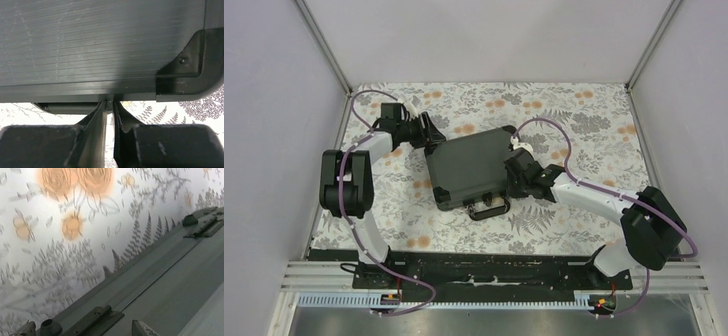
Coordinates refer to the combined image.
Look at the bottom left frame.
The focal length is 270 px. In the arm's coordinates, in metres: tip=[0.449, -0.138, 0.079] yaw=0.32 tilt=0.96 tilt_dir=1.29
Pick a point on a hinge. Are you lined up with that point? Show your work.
Hinge: at (89, 326)
Where the gripper would land, going straight down: (46, 316)
Offset right in the image ≈ 0.012 m
Offset up in the image ≈ -0.003 m
Image right, in the arm's axes = (cos(yaw), sin(yaw)) = (cos(0.32), sin(0.32)) = (0.949, 0.315)
Image up, in the arm's axes = (-sin(yaw), cos(yaw)) = (-0.315, 0.949)
Move = offset right × image right + offset up × image up = 0.012 × (0.949, 0.315) + (-0.003) × (-0.315, 0.949) = (0.012, 0.001) m
Target = tip + move = (0.449, -0.138) + (0.012, 0.001) = (0.461, -0.137) m
Length of the move = √(0.012² + 0.001²) = 0.012 m
Lined up (within 0.02 m)? 0.012 < 0.02, so yes
